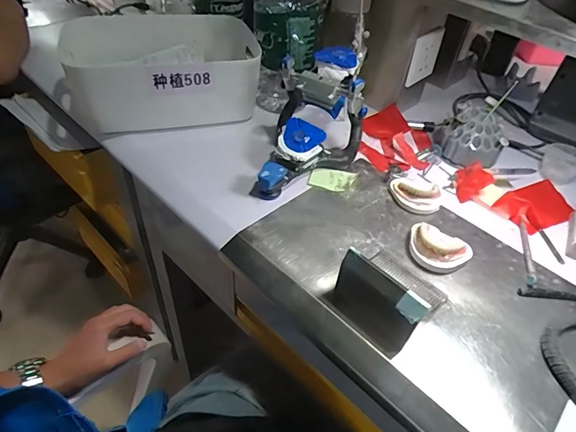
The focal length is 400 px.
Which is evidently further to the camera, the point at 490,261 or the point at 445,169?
the point at 445,169

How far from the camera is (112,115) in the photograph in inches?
25.40

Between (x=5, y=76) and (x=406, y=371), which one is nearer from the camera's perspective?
(x=406, y=371)

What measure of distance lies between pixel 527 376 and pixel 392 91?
549mm

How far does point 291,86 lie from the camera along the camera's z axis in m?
0.61

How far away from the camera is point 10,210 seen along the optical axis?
3.817 ft

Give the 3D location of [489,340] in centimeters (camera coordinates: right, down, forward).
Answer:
(22.4, 13.8, 44.0)

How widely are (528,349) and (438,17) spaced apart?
0.53 metres

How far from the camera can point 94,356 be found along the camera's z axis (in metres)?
0.53

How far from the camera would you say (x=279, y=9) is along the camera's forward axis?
2.108ft

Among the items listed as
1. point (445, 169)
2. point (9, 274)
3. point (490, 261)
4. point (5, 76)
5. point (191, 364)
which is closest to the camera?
point (490, 261)

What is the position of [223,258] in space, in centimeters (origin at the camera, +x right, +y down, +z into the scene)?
(-8.2, 5.5, 52.3)

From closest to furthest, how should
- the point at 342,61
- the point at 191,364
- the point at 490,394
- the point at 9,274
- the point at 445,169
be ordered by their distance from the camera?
the point at 490,394, the point at 342,61, the point at 445,169, the point at 191,364, the point at 9,274

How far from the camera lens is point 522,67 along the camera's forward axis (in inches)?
35.01

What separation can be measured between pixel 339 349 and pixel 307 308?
5.7cm

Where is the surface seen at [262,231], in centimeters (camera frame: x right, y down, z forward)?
(-3.3, 2.1, 53.3)

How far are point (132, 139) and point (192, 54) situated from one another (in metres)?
0.18

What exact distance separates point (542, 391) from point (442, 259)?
0.552ft

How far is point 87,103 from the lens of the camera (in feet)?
2.06

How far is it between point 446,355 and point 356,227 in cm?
19.7

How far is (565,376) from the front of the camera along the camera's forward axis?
40.6 centimetres

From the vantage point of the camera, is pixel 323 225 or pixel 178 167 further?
pixel 178 167

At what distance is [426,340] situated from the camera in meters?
0.44
